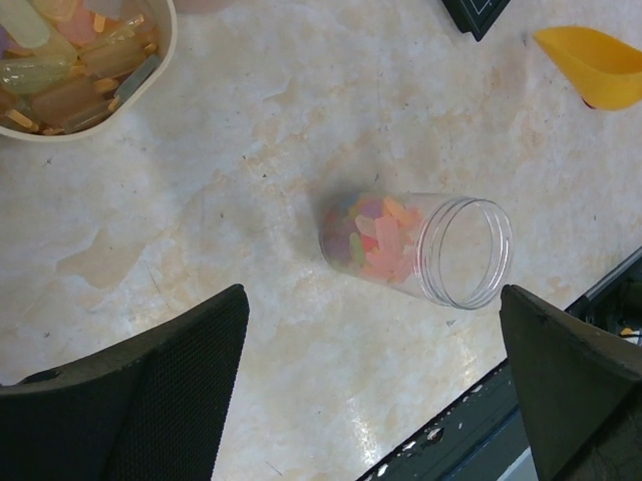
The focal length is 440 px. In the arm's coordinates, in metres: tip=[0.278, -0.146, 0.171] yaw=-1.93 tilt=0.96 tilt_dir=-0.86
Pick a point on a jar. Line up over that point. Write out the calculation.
Jar: at (421, 243)
Going straight down, the gripper lands at: (234, 257)
Offset right in the image ~ 0.065 m
Offset up in the image ~ 0.014 m
Image right, in the arm's axes = (cos(yaw), sin(yaw)) = (cos(-1.93), sin(-1.93)) = (-0.352, -0.936)
Image up, in the arm's axes = (-sin(yaw), cos(yaw)) = (0.936, -0.352)
Move = offset right * image right + offset up * image up = 0.065 * (-0.352, -0.936) + 0.014 * (0.936, -0.352) = (-0.010, -0.066) m
New position = tip + move = (0.278, -0.146) + (-0.010, -0.066) = (0.268, -0.212) m
Length of the move = sqrt((-0.010)**2 + (-0.066)**2) = 0.067 m
Lined up before the move (within 0.02 m)? 0.067 >= 0.02, so no
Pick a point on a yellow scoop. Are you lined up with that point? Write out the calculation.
Yellow scoop: at (619, 75)
Going straight down, the gripper lands at: (234, 257)
Offset right in the image ~ 0.265 m
Offset up in the image ~ 0.137 m
Image right, in the arm's axes = (cos(yaw), sin(yaw)) = (cos(-1.93), sin(-1.93)) = (-0.352, -0.936)
Image up, in the arm's axes = (-sin(yaw), cos(yaw)) = (0.936, -0.352)
Move = offset right * image right + offset up * image up = 0.265 * (-0.352, -0.936) + 0.137 * (0.936, -0.352) = (0.035, -0.296) m
New position = tip + move = (0.278, -0.146) + (0.035, -0.296) = (0.313, -0.442) m
Length of the move = sqrt(0.035**2 + (-0.296)**2) = 0.298 m
Lined up (within 0.02 m)? 0.298 >= 0.02, so no
